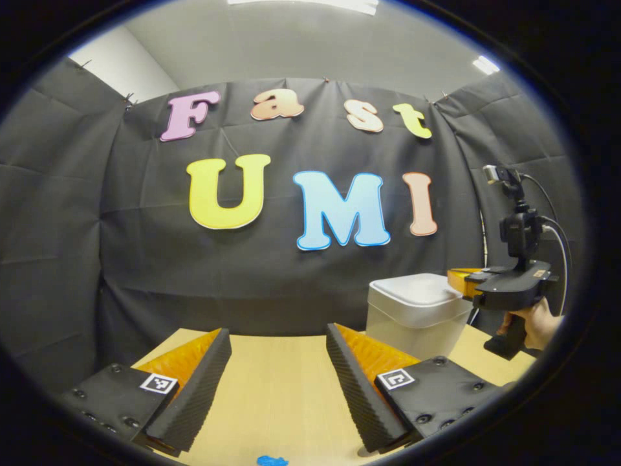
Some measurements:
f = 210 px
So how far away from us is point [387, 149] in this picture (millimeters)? 935
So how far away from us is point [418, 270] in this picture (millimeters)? 876
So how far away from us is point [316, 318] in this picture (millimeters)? 758
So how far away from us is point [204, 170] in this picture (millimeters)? 743
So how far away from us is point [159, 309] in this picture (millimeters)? 654
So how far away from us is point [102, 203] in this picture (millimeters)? 627
